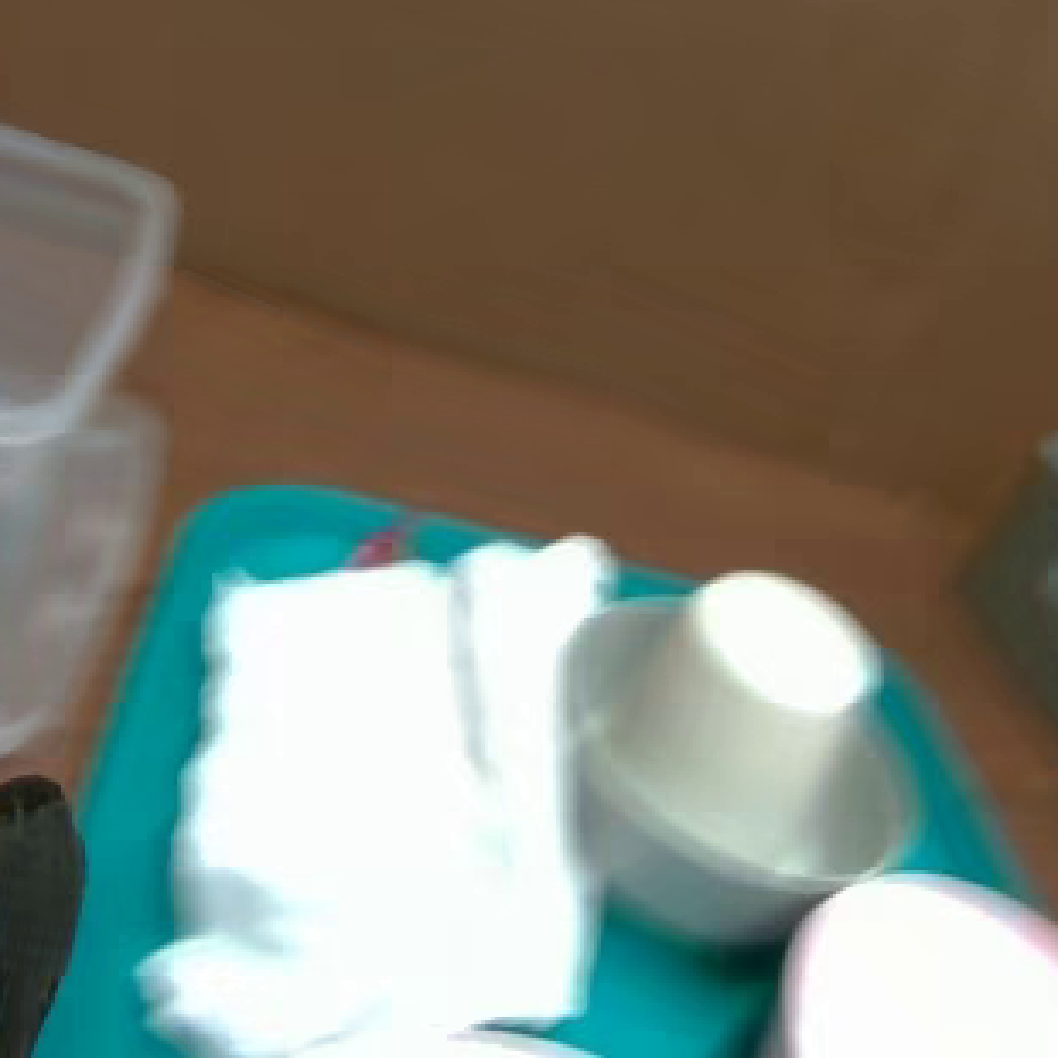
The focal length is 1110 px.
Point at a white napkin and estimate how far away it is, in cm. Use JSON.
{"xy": [387, 889], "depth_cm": 28.3}
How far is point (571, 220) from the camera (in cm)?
59.6
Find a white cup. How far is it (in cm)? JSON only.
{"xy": [728, 735], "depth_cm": 30.9}
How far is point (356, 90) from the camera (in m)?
0.546
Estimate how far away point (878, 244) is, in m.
0.630
